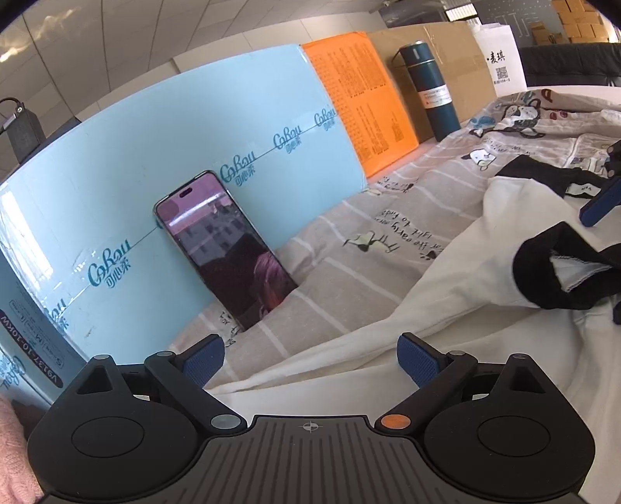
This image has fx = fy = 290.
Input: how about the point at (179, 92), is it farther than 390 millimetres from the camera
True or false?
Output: false
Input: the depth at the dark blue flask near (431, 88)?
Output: 47.6 centimetres or so.
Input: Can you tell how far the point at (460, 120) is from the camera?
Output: Roughly 61.7 centimetres.
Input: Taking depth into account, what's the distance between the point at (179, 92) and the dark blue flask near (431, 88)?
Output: They're about 48.1 centimetres apart.
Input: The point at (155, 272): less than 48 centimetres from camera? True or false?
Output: true
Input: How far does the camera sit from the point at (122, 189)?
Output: Depth: 22.9 centimetres.
